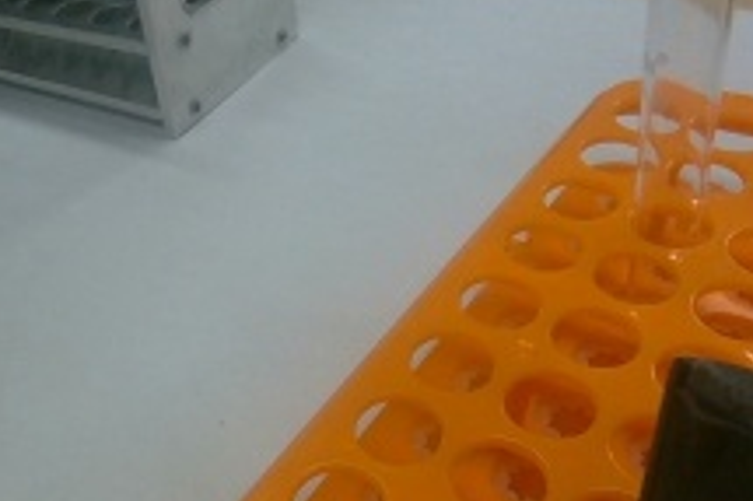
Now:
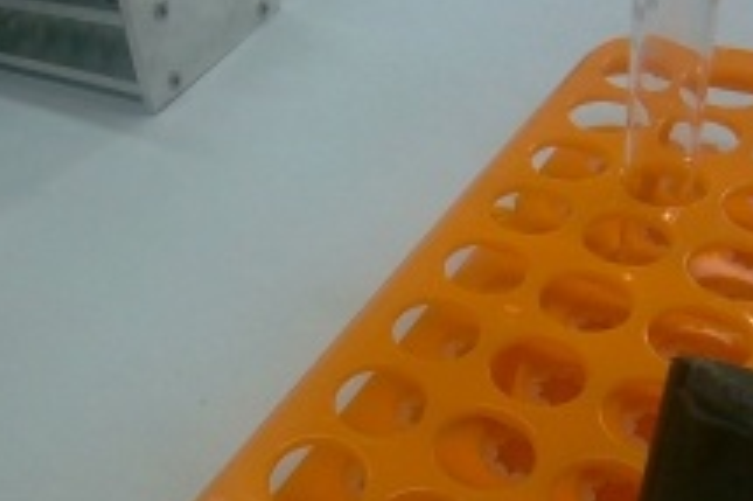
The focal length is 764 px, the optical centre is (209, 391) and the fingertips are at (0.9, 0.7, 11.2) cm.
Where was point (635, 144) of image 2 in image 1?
[645, 185]
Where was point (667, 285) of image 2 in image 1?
[673, 323]
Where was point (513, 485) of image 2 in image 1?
out of view
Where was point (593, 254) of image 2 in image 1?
[603, 291]
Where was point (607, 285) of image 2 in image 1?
[616, 322]
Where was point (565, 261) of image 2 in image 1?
[576, 297]
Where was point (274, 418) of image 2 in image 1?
[297, 445]
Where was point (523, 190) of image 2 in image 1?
[536, 228]
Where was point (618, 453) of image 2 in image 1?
[625, 485]
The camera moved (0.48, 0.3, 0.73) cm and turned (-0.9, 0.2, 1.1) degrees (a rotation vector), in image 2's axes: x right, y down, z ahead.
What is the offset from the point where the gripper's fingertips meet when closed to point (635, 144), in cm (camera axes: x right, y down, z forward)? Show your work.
Match in image 1: (645, 185)
Lens distortion: small, but the shift is too small to rely on once the turn is undone
Estimated depth ≈ 17.3 cm
Right of the camera ≈ 9.8 cm
Down from the camera ≈ -5.7 cm
From the fingertips = (right, down, depth) - fingertips = (9.8, -5.7, 17.3) - (0.9, 0.7, 11.2) = (8.9, -6.4, 6.1) cm
If I closed now, would that point be between the fingertips? no
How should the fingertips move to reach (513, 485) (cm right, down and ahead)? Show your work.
Match in image 1: out of view, so can't triangulate
Estimated depth ≈ 13.8 cm
Right of the camera = (x - centre x) × depth / focal length = (513 - 209) × 13.8 / 764 = 5.5 cm
Down from the camera = (y - centre y) × depth / focal length = (485 - 391) × 13.8 / 764 = 1.7 cm
From the fingertips = (right, down, depth) - fingertips = (5.5, 1.7, 13.8) - (0.9, 0.7, 11.2) = (4.6, 1.0, 2.6) cm
If I closed now, would that point be between the fingertips? no
